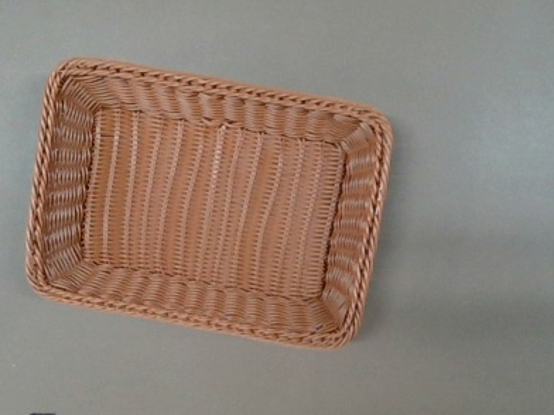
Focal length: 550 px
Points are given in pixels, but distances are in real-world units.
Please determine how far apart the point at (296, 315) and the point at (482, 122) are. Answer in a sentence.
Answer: The 3D distance between the point at (296, 315) and the point at (482, 122) comes to 288 mm.
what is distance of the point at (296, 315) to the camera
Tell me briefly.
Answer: The point at (296, 315) is at a depth of 582 mm.
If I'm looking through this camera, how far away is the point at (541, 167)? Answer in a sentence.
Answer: In camera coordinates, the point at (541, 167) has a depth of 602 mm.
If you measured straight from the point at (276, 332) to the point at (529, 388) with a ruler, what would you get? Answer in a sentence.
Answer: The 3D distance between the point at (276, 332) and the point at (529, 388) comes to 302 mm.
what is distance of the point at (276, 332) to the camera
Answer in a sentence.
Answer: The distance from the camera to the point at (276, 332) is 548 mm.
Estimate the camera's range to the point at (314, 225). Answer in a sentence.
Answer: The z-distance from the camera to the point at (314, 225) is 602 mm.
